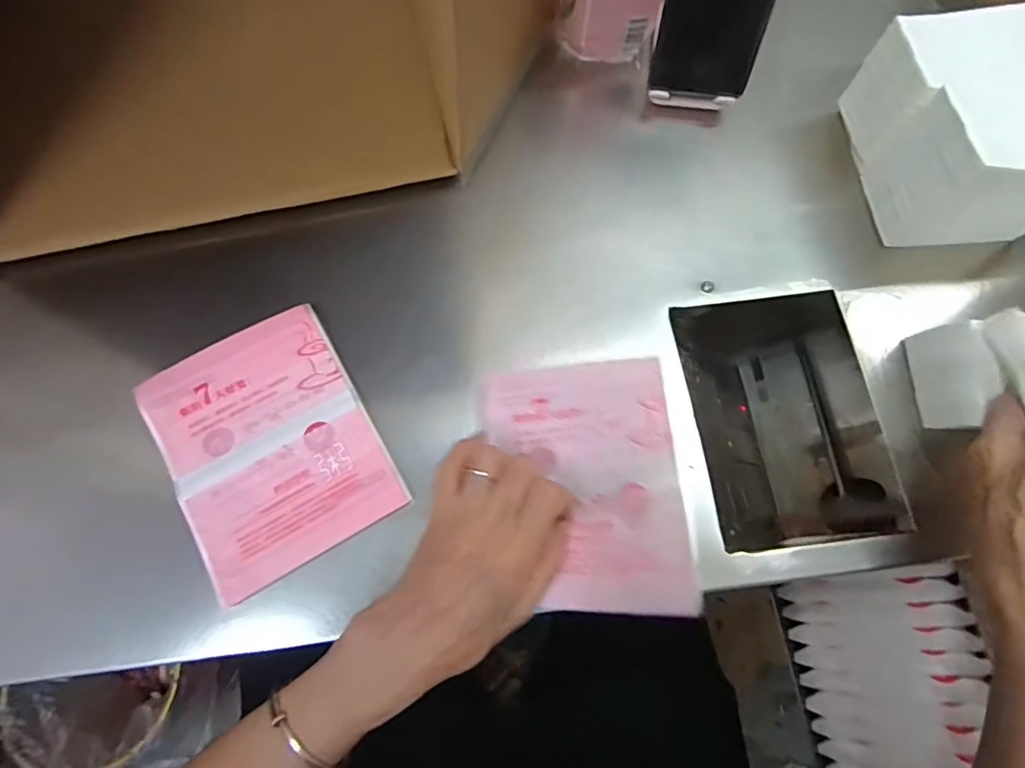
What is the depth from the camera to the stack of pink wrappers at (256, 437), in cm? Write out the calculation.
Opposite edges: (207, 347), (316, 557)
True span parallel to the image plane ≈ 15.4 cm
Span in pixels = √((316 - 207)² + (557 - 347)²) = 237 px
Focal length ≈ 540 px
Depth = focal length · true span / span in pixels = 540 · 15.4 / 237 = 35.1 cm
